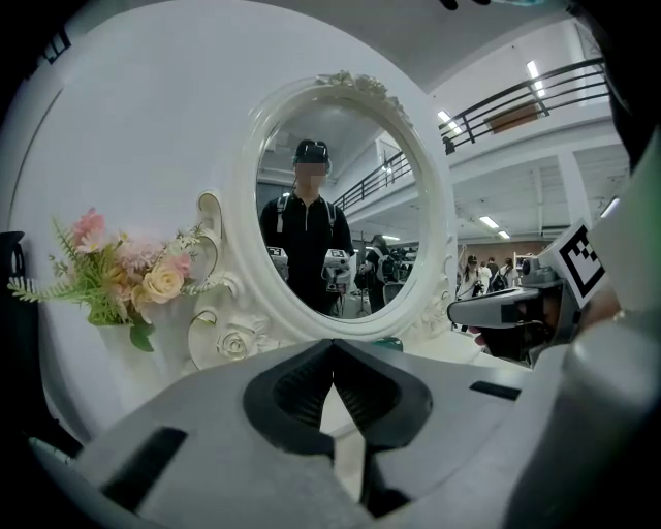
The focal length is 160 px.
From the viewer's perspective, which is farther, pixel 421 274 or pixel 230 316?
pixel 421 274

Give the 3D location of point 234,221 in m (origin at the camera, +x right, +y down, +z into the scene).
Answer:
(-0.139, -0.062, 0.203)

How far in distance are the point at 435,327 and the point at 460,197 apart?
365.9cm

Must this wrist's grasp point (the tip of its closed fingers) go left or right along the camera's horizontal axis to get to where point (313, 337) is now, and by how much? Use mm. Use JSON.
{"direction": "left", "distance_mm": 36}

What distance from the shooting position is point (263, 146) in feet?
0.78

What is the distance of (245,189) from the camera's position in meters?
0.21

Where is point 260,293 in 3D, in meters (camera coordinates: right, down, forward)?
(-0.103, 0.044, 0.218)

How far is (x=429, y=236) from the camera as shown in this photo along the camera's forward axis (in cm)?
41.8

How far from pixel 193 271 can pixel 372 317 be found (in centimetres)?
35.7

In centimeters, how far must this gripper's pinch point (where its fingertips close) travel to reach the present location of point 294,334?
15.9

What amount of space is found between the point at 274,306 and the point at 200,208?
0.18m

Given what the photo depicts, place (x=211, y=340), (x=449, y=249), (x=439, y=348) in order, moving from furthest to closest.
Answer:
1. (x=449, y=249)
2. (x=439, y=348)
3. (x=211, y=340)

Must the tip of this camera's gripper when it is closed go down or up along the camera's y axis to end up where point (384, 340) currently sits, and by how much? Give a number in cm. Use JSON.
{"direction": "down", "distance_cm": 9.7}

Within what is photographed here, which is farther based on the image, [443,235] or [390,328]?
[443,235]

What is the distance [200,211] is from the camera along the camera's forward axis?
18.2 centimetres

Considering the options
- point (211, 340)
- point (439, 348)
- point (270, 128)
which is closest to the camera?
point (211, 340)

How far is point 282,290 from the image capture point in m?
0.23

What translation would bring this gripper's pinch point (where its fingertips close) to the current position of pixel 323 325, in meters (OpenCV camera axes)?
(-0.019, 0.053, 0.146)

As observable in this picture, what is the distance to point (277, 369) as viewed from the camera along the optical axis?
0.06 meters

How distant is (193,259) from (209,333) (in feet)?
0.38

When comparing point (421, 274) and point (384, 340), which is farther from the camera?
point (421, 274)

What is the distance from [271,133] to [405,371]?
0.39 meters

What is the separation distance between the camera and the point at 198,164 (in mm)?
182

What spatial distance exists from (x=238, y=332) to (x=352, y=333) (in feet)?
0.64

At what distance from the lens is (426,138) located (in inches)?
16.23

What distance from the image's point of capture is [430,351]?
346 millimetres

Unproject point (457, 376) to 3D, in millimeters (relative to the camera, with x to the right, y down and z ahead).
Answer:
(54, 48, 46)
